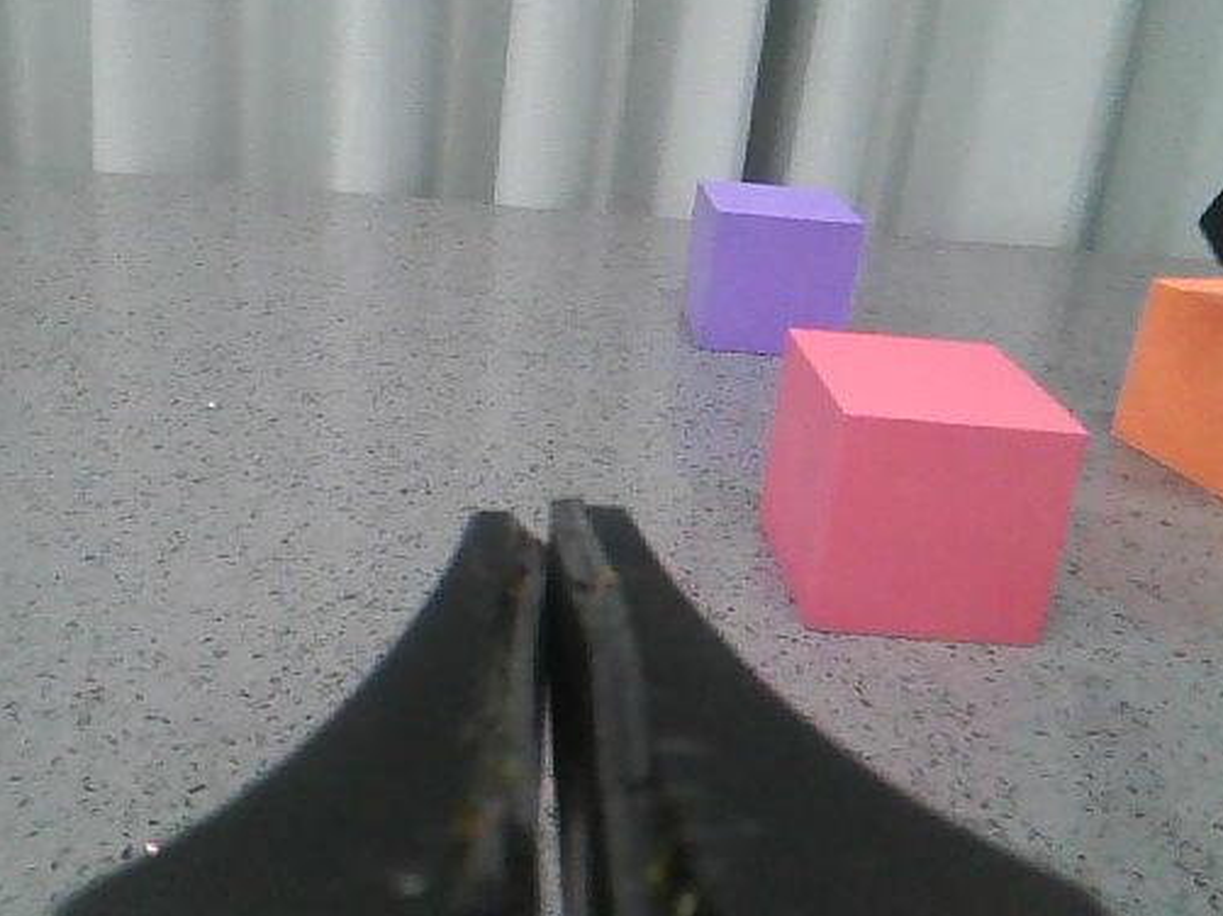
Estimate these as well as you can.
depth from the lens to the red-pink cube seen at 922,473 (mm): 290
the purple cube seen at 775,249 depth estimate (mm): 483
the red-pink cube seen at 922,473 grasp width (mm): 81
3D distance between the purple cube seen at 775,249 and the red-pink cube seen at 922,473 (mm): 204
